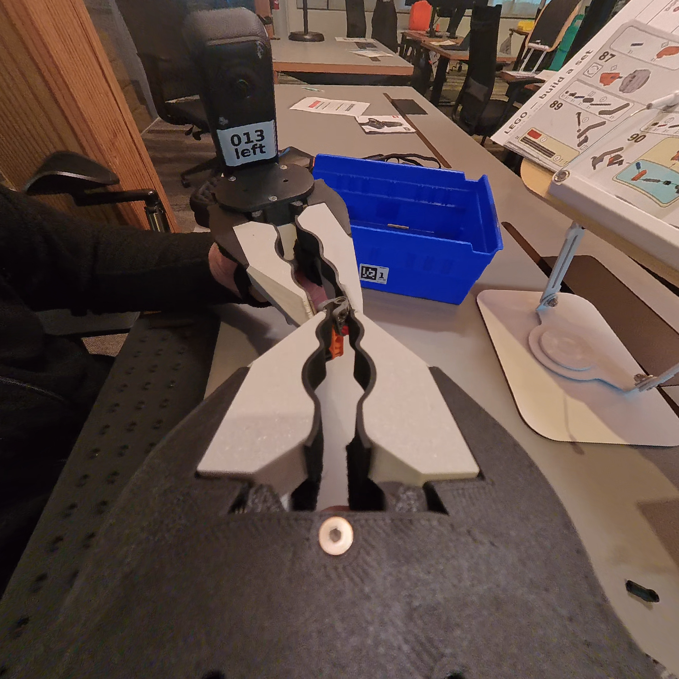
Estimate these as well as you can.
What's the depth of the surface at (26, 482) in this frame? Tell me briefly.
Somewhere near 22.3 centimetres.

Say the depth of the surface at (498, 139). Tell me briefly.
Somewhere near 34.1 centimetres.

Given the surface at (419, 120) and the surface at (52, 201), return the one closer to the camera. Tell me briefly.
Should be the surface at (52, 201).

